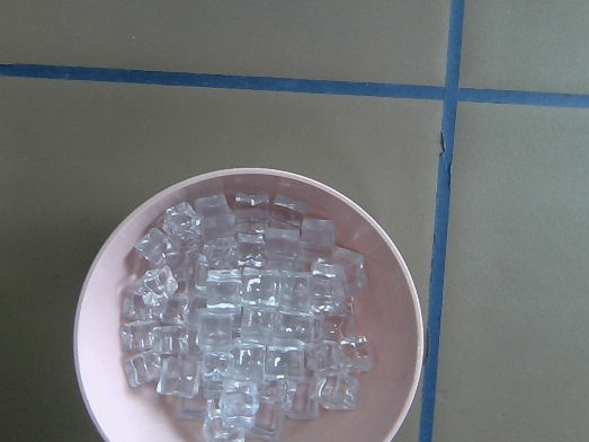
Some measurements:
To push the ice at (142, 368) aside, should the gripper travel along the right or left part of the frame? left
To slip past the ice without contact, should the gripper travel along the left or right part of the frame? right
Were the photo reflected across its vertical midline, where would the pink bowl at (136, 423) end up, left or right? right
